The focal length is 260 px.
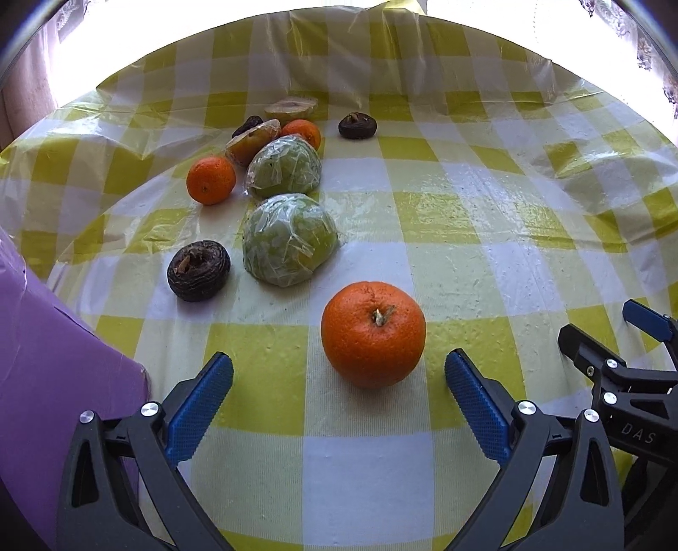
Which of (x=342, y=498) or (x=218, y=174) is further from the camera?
(x=218, y=174)

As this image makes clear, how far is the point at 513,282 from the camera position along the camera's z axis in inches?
6.09

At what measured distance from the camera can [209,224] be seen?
0.564 ft

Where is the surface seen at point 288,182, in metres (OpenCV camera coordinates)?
(-0.039, -0.074, 0.183)

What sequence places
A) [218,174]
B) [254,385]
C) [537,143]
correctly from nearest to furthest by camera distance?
1. [254,385]
2. [218,174]
3. [537,143]

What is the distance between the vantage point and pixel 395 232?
173 millimetres

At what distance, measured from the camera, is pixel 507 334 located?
0.13m

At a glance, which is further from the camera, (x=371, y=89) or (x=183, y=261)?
(x=371, y=89)

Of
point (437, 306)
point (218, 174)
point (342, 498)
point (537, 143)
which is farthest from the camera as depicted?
point (537, 143)

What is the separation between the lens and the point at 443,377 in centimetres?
12.0

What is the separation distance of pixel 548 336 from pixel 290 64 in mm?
399

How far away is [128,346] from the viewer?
4.61 inches

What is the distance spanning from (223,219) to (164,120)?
22.3cm

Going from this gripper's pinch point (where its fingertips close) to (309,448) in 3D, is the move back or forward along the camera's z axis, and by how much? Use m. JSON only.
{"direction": "back", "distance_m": 0.030}

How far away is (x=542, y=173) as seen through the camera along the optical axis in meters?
0.24

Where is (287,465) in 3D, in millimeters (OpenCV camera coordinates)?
(-24, 83, 95)

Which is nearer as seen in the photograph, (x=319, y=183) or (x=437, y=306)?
(x=437, y=306)

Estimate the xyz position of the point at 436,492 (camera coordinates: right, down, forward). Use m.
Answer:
(0.045, 0.100, 0.087)

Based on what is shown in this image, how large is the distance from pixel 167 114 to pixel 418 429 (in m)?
0.42

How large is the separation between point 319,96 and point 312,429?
0.37 metres

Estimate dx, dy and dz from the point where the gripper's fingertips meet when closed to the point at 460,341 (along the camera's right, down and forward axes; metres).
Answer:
(0.066, -0.002, 0.001)

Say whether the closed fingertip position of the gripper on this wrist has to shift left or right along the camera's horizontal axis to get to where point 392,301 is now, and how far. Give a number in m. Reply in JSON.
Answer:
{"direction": "right", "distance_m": 0.020}

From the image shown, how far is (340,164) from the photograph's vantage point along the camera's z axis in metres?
0.22

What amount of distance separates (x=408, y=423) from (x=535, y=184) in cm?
30.4

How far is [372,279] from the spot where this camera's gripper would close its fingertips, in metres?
0.04

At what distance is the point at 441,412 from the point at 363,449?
0.138ft

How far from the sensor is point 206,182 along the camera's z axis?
17.4 cm
